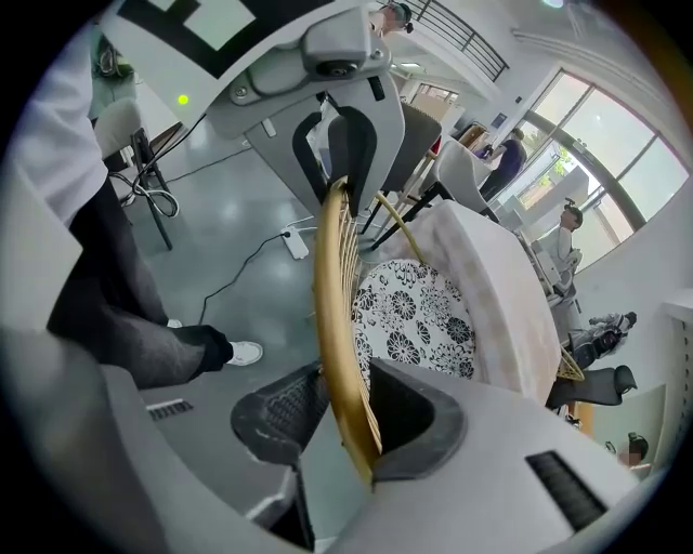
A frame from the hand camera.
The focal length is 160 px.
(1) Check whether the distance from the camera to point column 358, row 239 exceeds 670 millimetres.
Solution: yep
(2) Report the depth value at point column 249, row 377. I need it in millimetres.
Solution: 584
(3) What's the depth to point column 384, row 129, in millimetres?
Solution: 87
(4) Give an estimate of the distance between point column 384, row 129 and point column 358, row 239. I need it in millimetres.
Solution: 1055
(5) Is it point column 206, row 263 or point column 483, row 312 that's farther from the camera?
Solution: point column 206, row 263
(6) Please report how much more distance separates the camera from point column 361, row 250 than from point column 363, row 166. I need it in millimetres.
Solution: 978
